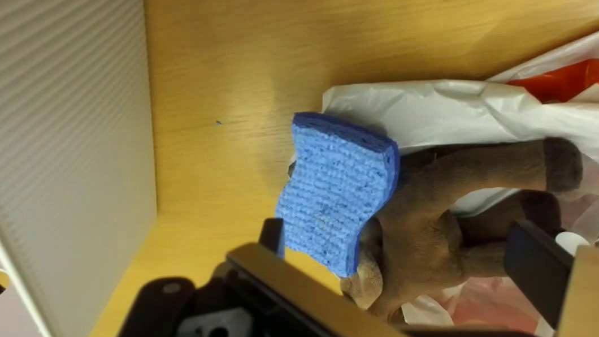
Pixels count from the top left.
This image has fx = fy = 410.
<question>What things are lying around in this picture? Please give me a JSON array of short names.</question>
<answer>["blue sponge", "brown plush animal", "white plastic bag", "white ribbed panel", "wooden surface"]</answer>
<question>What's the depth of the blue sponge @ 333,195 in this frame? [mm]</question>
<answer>263mm</answer>
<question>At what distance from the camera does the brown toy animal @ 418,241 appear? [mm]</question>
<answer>272mm</answer>
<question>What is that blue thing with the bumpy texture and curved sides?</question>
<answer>A sponge</answer>
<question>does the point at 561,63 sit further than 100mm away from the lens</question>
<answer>yes</answer>
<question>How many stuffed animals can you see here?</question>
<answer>There is one stuffed animal.</answer>
